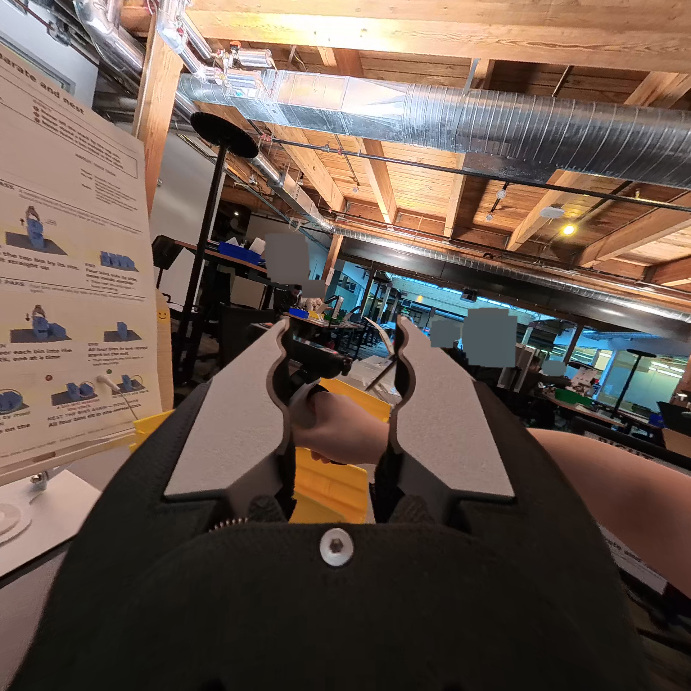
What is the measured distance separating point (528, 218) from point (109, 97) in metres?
5.70

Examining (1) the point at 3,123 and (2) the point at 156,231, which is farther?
(2) the point at 156,231

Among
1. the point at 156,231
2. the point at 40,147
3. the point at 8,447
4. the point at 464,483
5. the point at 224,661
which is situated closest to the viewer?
the point at 224,661

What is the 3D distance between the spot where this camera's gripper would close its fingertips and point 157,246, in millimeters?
3081

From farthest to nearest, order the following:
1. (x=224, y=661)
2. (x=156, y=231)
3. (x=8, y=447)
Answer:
(x=156, y=231) > (x=8, y=447) > (x=224, y=661)

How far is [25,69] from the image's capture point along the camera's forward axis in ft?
1.05

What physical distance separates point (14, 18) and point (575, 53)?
4272 mm

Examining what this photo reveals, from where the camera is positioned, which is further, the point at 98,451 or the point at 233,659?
the point at 98,451

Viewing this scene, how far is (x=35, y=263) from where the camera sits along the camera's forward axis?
0.32m

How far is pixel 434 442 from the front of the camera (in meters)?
0.07

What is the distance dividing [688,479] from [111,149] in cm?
76.5

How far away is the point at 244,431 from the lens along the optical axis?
76 millimetres

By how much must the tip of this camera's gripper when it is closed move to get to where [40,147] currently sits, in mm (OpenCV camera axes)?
(-345, -210, 175)

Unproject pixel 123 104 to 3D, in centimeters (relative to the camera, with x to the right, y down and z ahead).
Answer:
(-240.2, -260.8, 313.3)

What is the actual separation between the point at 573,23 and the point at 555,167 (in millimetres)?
821

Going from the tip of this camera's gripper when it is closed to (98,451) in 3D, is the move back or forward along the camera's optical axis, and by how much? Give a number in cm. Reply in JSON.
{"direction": "forward", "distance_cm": 20.0}

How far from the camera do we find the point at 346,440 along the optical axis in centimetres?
30.1

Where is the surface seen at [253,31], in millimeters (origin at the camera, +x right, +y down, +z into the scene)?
(-700, -2386, 2206)

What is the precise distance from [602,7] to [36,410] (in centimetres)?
278.0

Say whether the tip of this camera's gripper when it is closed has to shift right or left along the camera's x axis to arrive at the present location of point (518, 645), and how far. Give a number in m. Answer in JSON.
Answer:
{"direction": "right", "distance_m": 0.024}

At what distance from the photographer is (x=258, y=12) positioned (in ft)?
6.71

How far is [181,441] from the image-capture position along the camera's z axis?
7.3 cm

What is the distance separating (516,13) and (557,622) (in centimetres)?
265.6

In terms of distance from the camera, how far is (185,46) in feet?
7.25

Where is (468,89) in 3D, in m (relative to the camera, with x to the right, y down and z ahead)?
(0.871, -1.815, 2.055)

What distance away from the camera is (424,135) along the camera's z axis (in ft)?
7.56
